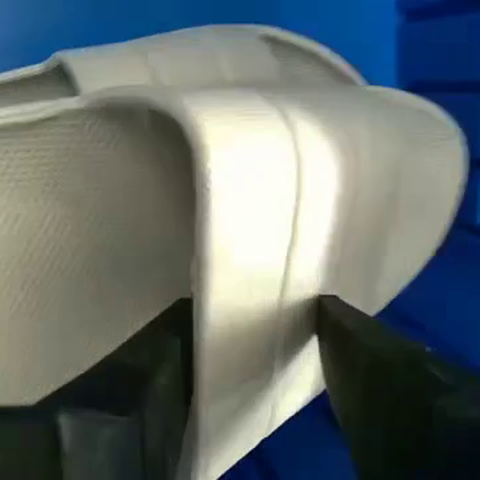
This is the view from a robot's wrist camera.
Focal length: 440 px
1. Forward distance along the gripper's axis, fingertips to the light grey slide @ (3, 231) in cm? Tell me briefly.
Approx. 3.1 cm.
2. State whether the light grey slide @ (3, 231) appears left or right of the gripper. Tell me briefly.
Easy: left.
